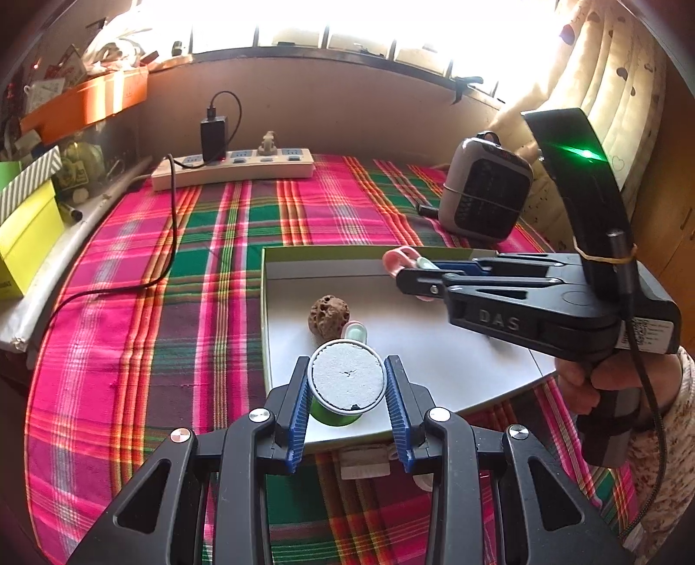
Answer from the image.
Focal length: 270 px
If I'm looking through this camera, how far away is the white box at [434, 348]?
It's roughly 20.3 cm from the lens.
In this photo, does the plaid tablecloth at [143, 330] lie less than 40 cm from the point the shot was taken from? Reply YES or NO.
YES
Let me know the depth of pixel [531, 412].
Roughly 17.3 cm.
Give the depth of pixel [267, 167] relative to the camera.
It's about 34.3 cm away.
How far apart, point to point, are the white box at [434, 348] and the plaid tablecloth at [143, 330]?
Just about 23.4 cm.
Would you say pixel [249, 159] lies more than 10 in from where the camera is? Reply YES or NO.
YES
